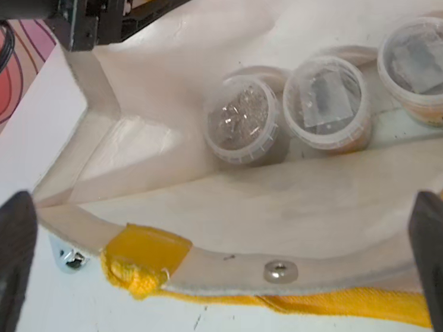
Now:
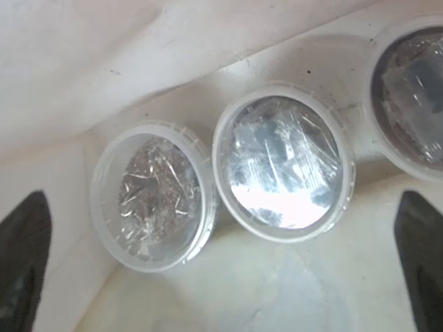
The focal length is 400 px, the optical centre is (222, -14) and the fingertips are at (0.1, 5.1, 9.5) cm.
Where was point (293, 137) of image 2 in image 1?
[334, 86]
